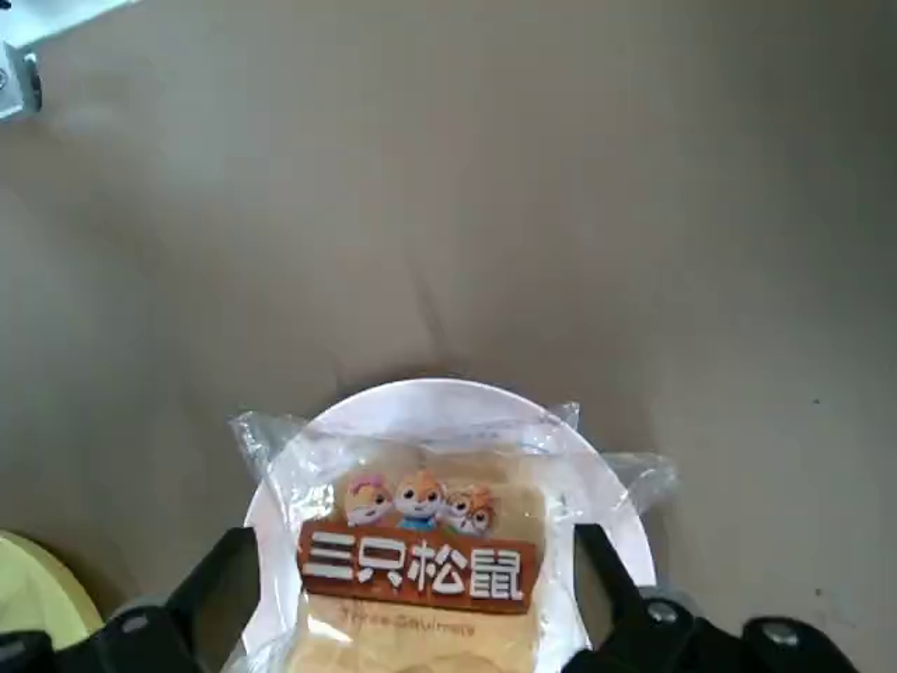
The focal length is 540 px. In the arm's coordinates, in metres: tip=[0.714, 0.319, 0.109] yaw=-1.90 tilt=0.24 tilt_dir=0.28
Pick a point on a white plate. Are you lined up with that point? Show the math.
White plate: pixel (419, 400)
Spot straight below the gripper: (428, 518)
Gap right in the image ≈ -0.019 m
Gap up in the image ≈ 0.033 m
Image right, in the arm's axes = (cos(yaw), sin(yaw)) = (cos(-1.90), sin(-1.90)) = (-0.323, -0.946)
Image up, in the arm's axes = (-sin(yaw), cos(yaw)) = (0.946, -0.323)
Move = gap right × image right + gap up × image up = -0.019 × (-0.323, -0.946) + 0.033 × (0.946, -0.323) = (0.037, 0.007) m
Goal = tip + move = (0.714, 0.319) + (0.037, 0.007) = (0.751, 0.326) m
Length of the move = √(0.037² + 0.007²) = 0.038 m
Lined up (within 0.02 m)? 0.038 ≥ 0.02, so no
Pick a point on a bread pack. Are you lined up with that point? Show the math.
Bread pack: pixel (419, 561)
Spot straight below the gripper: (428, 518)
Gap right in the image ≈ -0.002 m
Gap up in the image ≈ -0.012 m
Image right, in the arm's axes = (cos(yaw), sin(yaw)) = (cos(-1.90), sin(-1.90)) = (-0.323, -0.946)
Image up, in the arm's axes = (-sin(yaw), cos(yaw)) = (0.946, -0.323)
Move = gap right × image right + gap up × image up = -0.002 × (-0.323, -0.946) + (-0.012) × (0.946, -0.323) = (-0.011, 0.006) m
Goal = tip + move = (0.714, 0.319) + (-0.011, 0.006) = (0.703, 0.325) m
Length of the move = √((-0.011)² + 0.006²) = 0.013 m
Lined up (within 0.02 m)? 0.013 < 0.02, so yes
